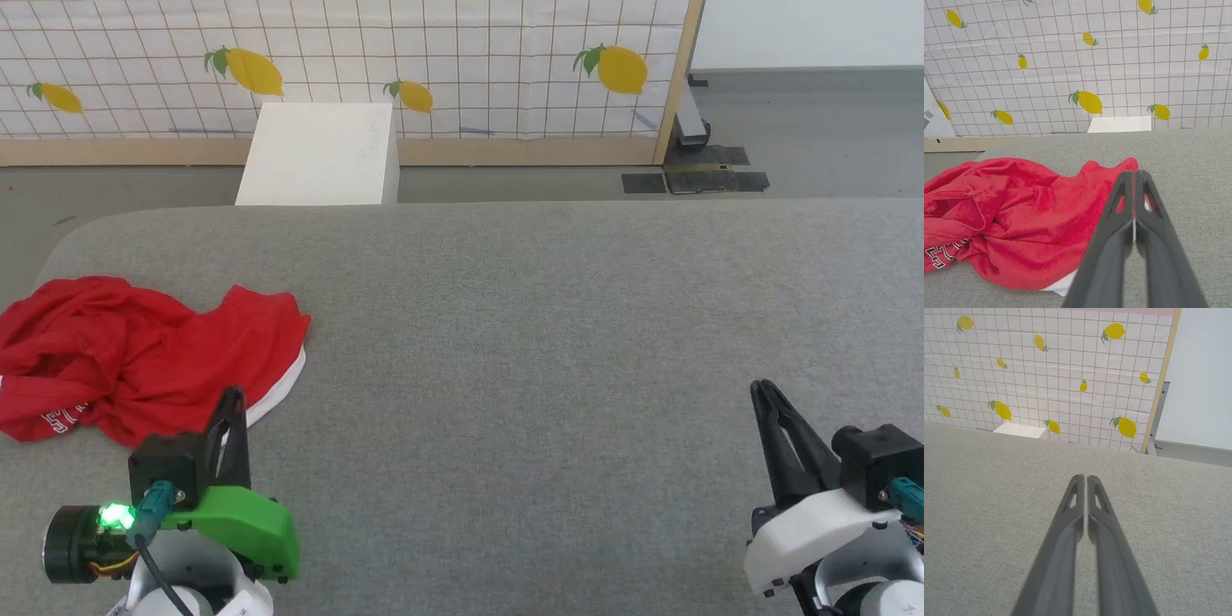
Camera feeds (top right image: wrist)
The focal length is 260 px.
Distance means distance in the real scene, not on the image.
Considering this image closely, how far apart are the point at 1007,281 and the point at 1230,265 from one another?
20.5 cm

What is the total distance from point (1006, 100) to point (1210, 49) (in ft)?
2.403

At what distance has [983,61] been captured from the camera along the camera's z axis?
3.171 ft

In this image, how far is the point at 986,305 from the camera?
0.818 ft

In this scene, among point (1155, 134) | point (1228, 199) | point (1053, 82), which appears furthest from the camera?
point (1053, 82)

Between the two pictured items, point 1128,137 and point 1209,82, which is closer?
point 1128,137

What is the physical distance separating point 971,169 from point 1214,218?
311 millimetres

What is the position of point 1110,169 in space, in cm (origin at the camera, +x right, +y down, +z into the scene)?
(4.2, 2.1, 34.3)

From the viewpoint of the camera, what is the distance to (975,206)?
29.2cm

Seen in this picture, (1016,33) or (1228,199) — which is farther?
(1016,33)

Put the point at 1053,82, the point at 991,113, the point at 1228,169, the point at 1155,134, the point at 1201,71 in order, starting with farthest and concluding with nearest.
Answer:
1. the point at 991,113
2. the point at 1053,82
3. the point at 1201,71
4. the point at 1155,134
5. the point at 1228,169

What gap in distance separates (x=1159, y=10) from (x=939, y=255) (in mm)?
799

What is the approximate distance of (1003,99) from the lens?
1.042m

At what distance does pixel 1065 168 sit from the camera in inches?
15.83

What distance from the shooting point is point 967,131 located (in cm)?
116.6

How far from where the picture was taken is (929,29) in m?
0.935

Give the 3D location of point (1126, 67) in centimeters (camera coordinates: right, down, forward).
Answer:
(15.9, -28.7, 87.3)

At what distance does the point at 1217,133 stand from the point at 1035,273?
344mm

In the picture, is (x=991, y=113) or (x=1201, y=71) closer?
(x=1201, y=71)

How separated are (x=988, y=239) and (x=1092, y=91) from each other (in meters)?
0.748

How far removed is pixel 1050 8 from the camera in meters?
0.820

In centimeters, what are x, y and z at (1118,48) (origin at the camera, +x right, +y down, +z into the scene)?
(12.7, -33.8, 84.4)

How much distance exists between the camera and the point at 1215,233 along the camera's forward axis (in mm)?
250
